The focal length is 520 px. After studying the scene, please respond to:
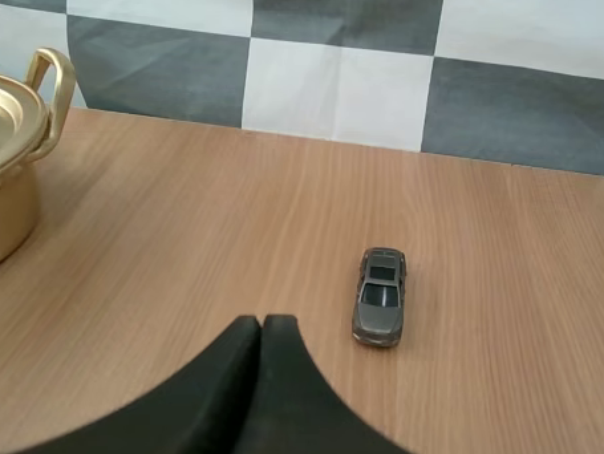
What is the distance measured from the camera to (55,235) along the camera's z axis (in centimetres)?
33.2

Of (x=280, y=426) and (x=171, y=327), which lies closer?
(x=280, y=426)

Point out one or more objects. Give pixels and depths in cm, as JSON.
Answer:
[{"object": "car", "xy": [378, 295], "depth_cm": 27.7}]

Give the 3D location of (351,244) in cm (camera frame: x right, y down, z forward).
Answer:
(3.2, 1.1, 33.7)

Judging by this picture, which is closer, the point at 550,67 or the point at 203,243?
the point at 203,243

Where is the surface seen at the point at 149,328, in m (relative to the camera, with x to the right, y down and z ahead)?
(-0.080, 0.053, 0.278)

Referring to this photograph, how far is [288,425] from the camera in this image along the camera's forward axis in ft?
0.224

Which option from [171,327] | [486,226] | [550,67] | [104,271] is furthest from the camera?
[550,67]

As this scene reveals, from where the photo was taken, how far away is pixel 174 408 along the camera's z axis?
71 mm

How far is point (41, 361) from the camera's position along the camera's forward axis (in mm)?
259

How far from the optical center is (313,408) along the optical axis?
75 mm

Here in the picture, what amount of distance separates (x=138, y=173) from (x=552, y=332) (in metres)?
0.302

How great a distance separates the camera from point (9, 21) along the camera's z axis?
45.5 cm

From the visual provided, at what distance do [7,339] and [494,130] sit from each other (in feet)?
1.230

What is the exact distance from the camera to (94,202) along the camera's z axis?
1.185 ft

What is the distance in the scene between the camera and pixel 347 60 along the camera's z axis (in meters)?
0.424

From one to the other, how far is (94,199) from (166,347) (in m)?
0.144

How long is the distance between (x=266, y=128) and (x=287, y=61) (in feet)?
0.196
